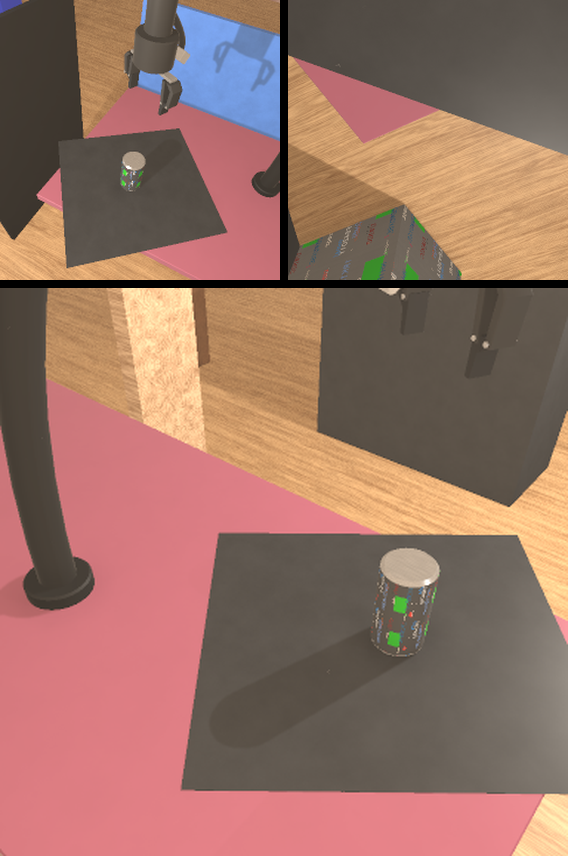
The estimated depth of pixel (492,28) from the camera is 453 mm.
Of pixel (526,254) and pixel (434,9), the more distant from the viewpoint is pixel (526,254).
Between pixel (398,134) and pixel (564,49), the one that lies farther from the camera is pixel (398,134).
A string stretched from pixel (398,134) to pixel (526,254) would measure 590 mm.
